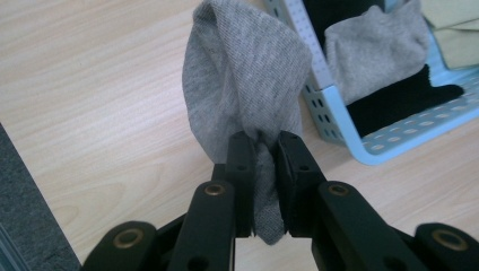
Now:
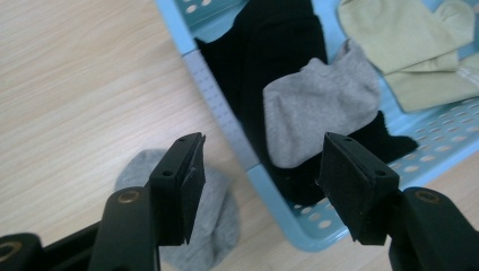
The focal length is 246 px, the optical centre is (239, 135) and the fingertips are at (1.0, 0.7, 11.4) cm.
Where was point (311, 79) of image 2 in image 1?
[372, 24]
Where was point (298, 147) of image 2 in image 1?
[351, 87]
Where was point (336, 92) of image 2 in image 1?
[390, 40]
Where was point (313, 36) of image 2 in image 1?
out of view
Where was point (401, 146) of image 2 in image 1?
[447, 93]
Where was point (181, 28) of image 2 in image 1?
out of view
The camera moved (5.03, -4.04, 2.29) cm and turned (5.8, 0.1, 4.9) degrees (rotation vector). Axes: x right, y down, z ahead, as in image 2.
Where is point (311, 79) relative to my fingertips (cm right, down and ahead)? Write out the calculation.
Match in image 1: (372, 24)
Lens distortion: small
Without the rotation = (372, 24) rotated by (-5.8, -0.1, -4.9) degrees = (357, 43)
Parallax in x = 357 - 311 = 46 px
Pixels from centre = 357 - 239 = 118 px
Depth = (focal length × move right - pixels from centre × move ahead) / parallax = (246 × 5.03 - 118 × 2.29) / 46 = (1237.38 - 270.22) / 46 = 967.16 / 46 = 21.0 cm
Right of the camera = (x - centre x) × depth / focal length = (311 - 239) × 21.0 / 246 = 6.1 cm
Down from the camera = (y - centre y) × depth / focal length = (79 - 135) × 21.0 / 246 = -4.8 cm
Offset = (right, down, depth) - fingertips = (6.1, -4.8, 21.0) - (1.0, 0.7, 11.4) = (5.1, -5.5, 9.6) cm
If I closed now, would that point be between the fingertips? no
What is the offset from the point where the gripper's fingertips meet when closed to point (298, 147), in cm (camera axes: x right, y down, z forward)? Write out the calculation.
Match in image 1: (351, 87)
Lens distortion: small
Without the rotation = (351, 87) rotated by (-5.8, -0.1, -4.9) degrees = (345, 103)
Parallax in x = 345 - 298 = 47 px
Pixels from centre = 345 - 239 = 106 px
Depth = (focal length × move right - pixels from centre × move ahead) / parallax = (246 × 5.03 - 106 × 2.29) / 47 = (1237.38 - 242.74) / 47 = 994.64 / 47 = 21.2 cm
Right of the camera = (x - centre x) × depth / focal length = (298 - 239) × 21.2 / 246 = 5.1 cm
Down from the camera = (y - centre y) × depth / focal length = (147 - 135) × 21.2 / 246 = 1.0 cm
Offset = (right, down, depth) - fingertips = (5.1, 1.0, 21.2) - (1.0, 0.7, 11.4) = (4.1, 0.3, 9.8) cm
If I closed now, would that point be between the fingertips? no
